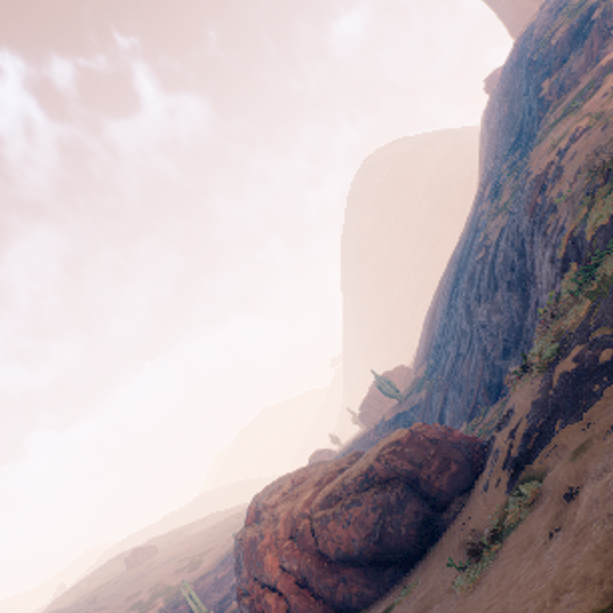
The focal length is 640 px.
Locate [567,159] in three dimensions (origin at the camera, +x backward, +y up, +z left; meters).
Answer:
(-32.20, 7.28, -12.67)

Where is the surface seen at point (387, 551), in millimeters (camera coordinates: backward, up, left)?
(-20609, -7618, -2444)

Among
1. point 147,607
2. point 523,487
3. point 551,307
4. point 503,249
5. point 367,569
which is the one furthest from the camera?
point 147,607

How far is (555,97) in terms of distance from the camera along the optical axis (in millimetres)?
49164

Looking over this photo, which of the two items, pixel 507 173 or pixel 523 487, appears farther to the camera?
pixel 507 173

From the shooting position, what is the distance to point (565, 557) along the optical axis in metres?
12.0

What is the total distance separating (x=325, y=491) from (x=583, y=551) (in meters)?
11.4

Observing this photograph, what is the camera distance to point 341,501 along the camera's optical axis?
850 inches

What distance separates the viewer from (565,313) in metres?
20.5

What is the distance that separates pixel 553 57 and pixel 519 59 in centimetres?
1164

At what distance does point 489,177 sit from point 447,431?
4822 cm

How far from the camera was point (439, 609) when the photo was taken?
14752 millimetres

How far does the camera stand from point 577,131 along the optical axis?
111 feet

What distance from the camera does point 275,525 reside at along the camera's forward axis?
23.5 metres

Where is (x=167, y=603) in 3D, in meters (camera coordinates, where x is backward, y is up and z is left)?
(-67.16, -30.86, 14.73)

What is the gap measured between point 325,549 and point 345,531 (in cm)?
98

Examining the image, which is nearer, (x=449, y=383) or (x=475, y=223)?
(x=449, y=383)

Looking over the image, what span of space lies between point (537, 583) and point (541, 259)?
20.1 m

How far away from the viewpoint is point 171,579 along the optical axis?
7501 centimetres

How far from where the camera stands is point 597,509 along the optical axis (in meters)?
12.5

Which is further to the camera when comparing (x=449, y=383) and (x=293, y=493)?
(x=449, y=383)

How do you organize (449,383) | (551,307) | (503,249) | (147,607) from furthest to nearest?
(147,607) → (449,383) → (503,249) → (551,307)

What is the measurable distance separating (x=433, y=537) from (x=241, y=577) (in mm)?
8328
